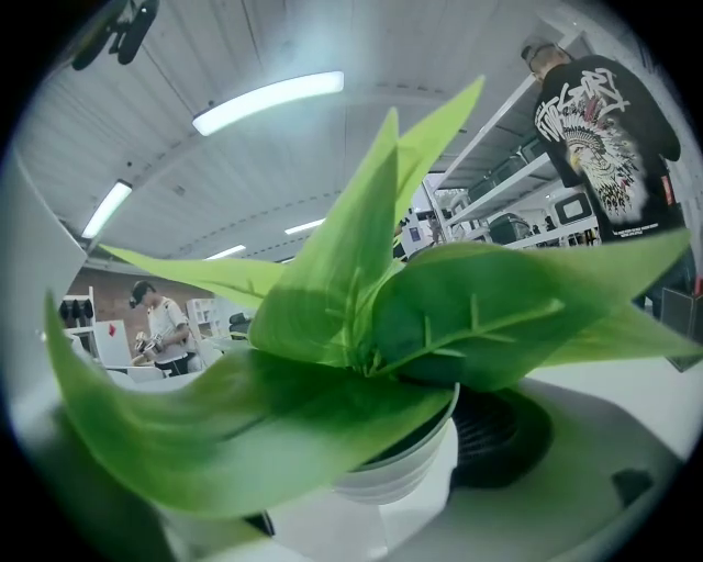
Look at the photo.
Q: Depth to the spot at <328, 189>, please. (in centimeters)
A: 298.8 centimeters
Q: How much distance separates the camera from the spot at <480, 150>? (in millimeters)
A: 1049 millimeters
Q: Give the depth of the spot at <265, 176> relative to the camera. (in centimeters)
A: 209.5 centimeters
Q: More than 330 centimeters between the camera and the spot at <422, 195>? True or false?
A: True
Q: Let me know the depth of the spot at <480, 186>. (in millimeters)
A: 1218 millimeters
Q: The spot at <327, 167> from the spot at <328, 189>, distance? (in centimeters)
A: 62.3 centimeters
